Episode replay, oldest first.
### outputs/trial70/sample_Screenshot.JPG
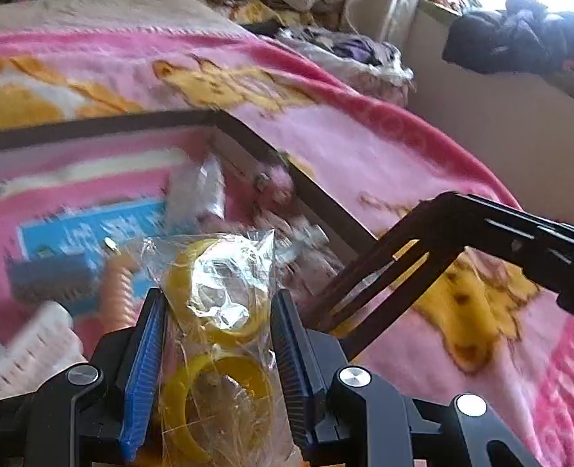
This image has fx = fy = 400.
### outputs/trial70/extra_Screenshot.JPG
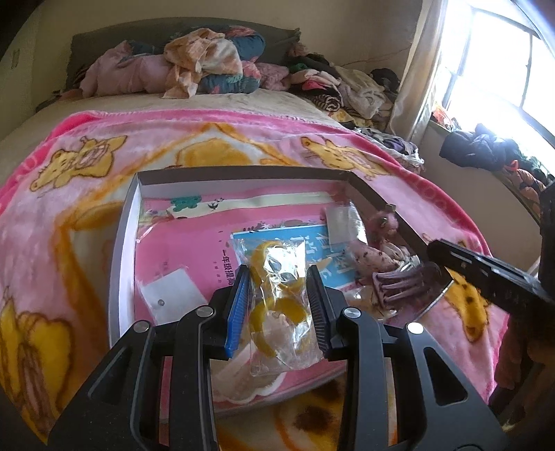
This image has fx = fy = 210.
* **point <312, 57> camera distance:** 1455 mm
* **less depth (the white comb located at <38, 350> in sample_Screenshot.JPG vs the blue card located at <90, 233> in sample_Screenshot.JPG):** The white comb
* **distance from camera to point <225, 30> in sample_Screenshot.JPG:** 810 mm
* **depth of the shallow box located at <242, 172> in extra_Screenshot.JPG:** 253 mm
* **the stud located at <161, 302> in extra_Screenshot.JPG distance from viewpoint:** 126 mm
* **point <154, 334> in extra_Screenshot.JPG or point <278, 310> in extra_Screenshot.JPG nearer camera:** Point <154, 334> in extra_Screenshot.JPG
